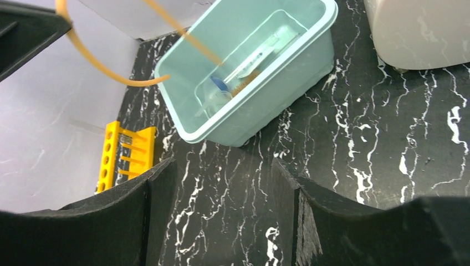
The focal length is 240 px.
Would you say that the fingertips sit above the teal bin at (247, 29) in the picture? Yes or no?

No

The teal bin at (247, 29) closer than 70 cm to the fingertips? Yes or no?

Yes

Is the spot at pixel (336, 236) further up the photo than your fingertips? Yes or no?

No

